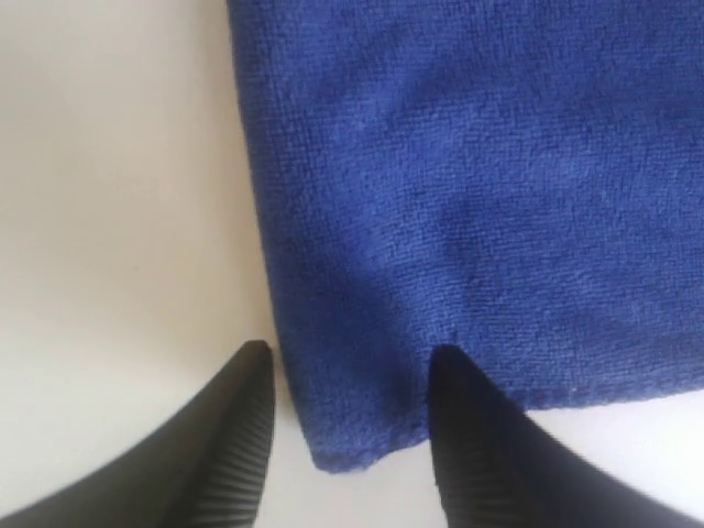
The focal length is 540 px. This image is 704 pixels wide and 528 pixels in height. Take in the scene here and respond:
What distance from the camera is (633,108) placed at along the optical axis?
12.4 centimetres

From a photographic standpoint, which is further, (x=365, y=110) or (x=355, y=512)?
(x=355, y=512)

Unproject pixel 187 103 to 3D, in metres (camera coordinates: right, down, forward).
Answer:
(-0.034, -0.029, 0.114)

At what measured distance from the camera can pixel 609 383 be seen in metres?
0.133

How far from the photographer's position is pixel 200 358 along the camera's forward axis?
124mm

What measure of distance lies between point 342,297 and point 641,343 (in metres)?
0.075

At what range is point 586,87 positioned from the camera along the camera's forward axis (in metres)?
0.122

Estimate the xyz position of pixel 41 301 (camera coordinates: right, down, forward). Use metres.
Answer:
(-0.067, 0.013, 0.118)

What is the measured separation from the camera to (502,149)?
0.400 feet

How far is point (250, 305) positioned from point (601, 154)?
0.286 feet

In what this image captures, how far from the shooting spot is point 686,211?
0.424 ft

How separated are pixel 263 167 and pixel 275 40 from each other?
2.5 cm

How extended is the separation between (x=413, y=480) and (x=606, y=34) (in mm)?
114

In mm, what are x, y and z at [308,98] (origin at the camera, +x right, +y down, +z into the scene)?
(-9, -29, 111)

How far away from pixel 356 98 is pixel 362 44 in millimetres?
11

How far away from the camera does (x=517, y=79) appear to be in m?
0.120

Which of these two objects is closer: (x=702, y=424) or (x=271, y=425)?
(x=271, y=425)

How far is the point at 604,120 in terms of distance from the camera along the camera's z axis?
12.4 cm

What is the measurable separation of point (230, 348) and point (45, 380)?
40 millimetres

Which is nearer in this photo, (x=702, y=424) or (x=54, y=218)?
(x=54, y=218)

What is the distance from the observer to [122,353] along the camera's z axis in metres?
0.122
